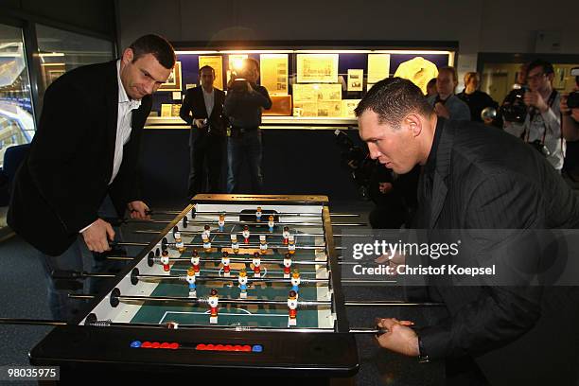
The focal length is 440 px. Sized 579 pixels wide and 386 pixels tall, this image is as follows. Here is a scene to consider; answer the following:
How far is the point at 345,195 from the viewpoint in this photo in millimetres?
5852

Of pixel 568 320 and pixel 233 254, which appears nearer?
pixel 568 320

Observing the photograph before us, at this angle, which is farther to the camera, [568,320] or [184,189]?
[184,189]

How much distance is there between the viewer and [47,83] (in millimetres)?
4668

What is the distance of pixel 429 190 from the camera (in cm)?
163

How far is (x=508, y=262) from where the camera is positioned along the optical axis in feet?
3.69

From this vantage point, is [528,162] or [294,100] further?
[294,100]

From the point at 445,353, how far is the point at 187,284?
3.26 feet

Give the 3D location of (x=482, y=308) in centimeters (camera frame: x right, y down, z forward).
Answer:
(53, 32, 119)

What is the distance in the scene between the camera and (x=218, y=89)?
17.6 feet

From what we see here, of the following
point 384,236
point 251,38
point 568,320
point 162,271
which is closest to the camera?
point 568,320

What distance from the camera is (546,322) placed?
4.77 feet

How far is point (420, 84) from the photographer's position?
226 inches

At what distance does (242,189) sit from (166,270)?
404 centimetres

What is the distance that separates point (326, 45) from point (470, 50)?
1911 mm

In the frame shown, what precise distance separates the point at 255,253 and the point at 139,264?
0.47m

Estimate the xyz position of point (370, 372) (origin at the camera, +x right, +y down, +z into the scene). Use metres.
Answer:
(0.44, 0.98, 2.38)

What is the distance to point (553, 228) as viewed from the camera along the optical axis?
4.61ft

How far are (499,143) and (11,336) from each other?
9.58 feet

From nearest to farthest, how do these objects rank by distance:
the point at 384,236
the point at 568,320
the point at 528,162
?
the point at 528,162, the point at 568,320, the point at 384,236

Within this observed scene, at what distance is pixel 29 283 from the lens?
345 cm

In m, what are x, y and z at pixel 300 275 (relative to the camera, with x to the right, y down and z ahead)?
(0.05, 0.34, 1.81)

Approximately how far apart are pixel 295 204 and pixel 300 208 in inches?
1.4
